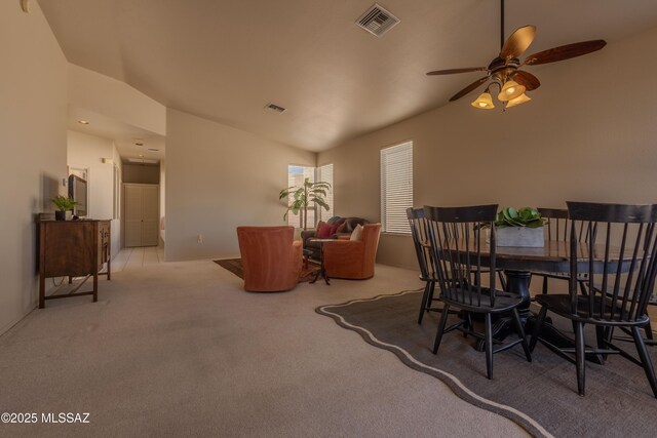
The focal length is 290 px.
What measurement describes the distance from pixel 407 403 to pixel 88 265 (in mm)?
3514

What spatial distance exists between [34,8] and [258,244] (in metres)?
3.26

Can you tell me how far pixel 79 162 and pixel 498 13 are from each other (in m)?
7.27

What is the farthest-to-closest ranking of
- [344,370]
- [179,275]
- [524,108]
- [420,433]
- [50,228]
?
[179,275] → [524,108] → [50,228] → [344,370] → [420,433]

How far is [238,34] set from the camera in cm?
329

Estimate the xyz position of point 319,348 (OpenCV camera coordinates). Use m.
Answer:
(-0.06, 0.94, 2.10)

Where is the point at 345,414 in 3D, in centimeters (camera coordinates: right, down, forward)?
(8, 95, 140)

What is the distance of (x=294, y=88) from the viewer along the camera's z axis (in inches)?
173

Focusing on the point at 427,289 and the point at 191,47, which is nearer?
the point at 427,289

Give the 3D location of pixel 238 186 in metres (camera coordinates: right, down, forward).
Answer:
(-2.10, -0.77, 6.77)

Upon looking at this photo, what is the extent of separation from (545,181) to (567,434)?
9.75ft

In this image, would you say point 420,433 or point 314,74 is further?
point 314,74

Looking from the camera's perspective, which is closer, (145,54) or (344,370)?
(344,370)

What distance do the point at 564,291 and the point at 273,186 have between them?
5882 millimetres

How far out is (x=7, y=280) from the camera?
2438 millimetres

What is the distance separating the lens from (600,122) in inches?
118

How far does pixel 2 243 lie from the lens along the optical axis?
2.35 m

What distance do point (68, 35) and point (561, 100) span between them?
5952 millimetres

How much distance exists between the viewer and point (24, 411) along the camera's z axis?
141 centimetres

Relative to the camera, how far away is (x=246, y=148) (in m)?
6.87

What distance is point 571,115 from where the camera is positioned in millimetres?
3197

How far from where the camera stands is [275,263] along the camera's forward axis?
11.7 feet

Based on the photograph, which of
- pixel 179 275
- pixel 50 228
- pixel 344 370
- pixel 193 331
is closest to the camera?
pixel 344 370
